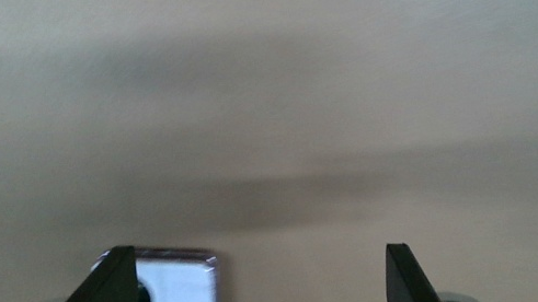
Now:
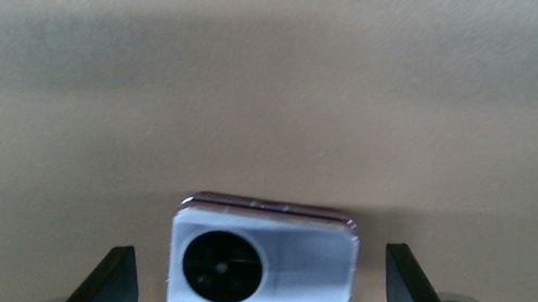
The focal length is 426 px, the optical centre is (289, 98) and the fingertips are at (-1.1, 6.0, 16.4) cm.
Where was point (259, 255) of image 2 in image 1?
[150, 286]
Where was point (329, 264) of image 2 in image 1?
[195, 288]
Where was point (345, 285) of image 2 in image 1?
[208, 301]
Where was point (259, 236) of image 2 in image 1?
[148, 274]
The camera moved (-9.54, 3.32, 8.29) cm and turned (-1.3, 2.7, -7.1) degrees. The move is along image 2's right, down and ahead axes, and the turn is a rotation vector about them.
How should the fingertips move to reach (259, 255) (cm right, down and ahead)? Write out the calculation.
Match in image 1: (150, 286)
Lens distortion: small
Without the rotation = (150, 286) rotated by (1.3, -2.7, 7.1) degrees = (107, 258)
Shift in x = 107 - 259 = -152 px
Pixels from centre = 107 - 289 = -182 px
Depth = (focal length × move right - pixels from centre × move ahead) / shift = (426 × (-9.54) - (-182) × 8.29) / (-152) = (-4064.04 - (-1508.78)) / (-152) = -2555.26 / (-152) = 16.8 cm
Right of the camera = (x - centre x) × depth / focal length = (259 - 289) × 16.8 / 426 = -1.2 cm
Down from the camera = (y - centre y) × depth / focal length = (255 - 98) × 16.8 / 426 = 6.2 cm
From the fingertips = (right, down, depth) - fingertips = (-1.2, 6.2, 16.8) - (-1.1, 6.0, 16.4) = (-0.1, 0.2, 0.4) cm
Between the fingers? yes
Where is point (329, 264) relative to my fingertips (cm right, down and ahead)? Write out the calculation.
Match in image 1: (195, 288)
Lens distortion: small
Without the rotation = (195, 288) rotated by (1.3, -2.7, 7.1) degrees = (152, 265)
Shift in x = 152 - 329 = -177 px
Pixels from centre = 152 - 289 = -137 px
Depth = (focal length × move right - pixels from centre × move ahead) / shift = (426 × (-9.54) - (-137) × 8.29) / (-177) = (-4064.04 - (-1135.73)) / (-177) = -2928.31 / (-177) = 16.5 cm
Right of the camera = (x - centre x) × depth / focal length = (329 - 289) × 16.5 / 426 = 1.5 cm
Down from the camera = (y - centre y) × depth / focal length = (264 - 98) × 16.5 / 426 = 6.4 cm
From the fingertips = (right, down, depth) - fingertips = (1.5, 6.4, 16.5) - (-1.1, 6.0, 16.4) = (2.6, 0.4, 0.1) cm
Between the fingers? maybe
